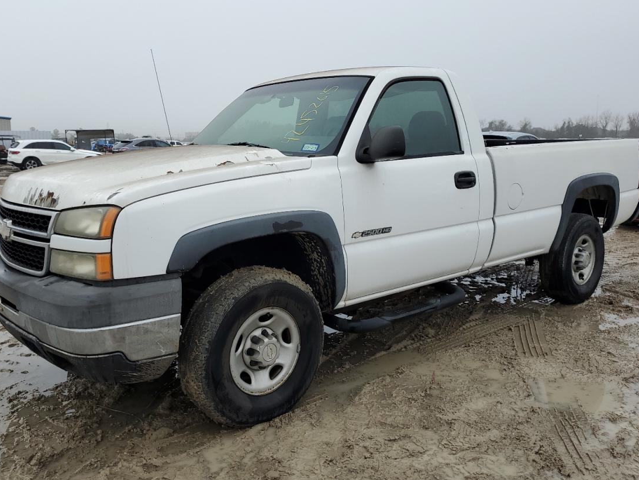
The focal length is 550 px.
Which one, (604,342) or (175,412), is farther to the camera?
(604,342)

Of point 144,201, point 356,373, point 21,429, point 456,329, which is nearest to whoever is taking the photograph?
point 144,201

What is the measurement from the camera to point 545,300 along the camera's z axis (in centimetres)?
528

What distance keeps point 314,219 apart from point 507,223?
1829 mm

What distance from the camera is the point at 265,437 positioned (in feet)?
9.36

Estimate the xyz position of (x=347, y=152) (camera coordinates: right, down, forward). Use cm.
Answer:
(16, -50, 318)

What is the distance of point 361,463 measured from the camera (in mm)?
2621

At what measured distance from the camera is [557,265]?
15.6 feet

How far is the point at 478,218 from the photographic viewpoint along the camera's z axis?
3881 millimetres

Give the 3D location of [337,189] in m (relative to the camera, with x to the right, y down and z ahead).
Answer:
(0.10, -0.28, 3.08)

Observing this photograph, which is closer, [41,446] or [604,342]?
[41,446]

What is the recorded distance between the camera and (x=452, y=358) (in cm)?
390

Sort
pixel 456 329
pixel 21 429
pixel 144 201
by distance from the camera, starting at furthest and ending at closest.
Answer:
pixel 456 329, pixel 21 429, pixel 144 201

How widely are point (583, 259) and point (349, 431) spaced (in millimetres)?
3152

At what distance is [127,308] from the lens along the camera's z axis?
239cm

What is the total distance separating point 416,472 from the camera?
2.56m

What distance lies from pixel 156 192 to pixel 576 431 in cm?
247

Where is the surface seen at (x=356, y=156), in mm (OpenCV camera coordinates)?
(216, -485, 3191)

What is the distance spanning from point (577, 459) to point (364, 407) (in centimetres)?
111

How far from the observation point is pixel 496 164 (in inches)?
157

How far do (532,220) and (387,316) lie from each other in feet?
5.30

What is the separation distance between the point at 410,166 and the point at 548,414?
64.6 inches

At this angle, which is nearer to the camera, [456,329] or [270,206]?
[270,206]
